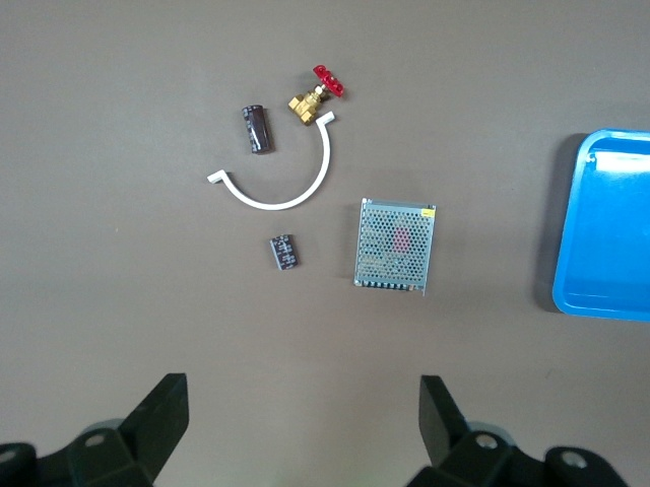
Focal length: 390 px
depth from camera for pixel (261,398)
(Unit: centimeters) About 63.3 centimeters
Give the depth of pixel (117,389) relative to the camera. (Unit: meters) About 0.636 meters
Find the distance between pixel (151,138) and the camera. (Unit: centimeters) About 57.0 centimeters
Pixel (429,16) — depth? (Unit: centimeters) About 53.6 centimeters
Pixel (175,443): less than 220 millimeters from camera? Yes
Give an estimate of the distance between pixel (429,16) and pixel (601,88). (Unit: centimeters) About 26.2 centimeters
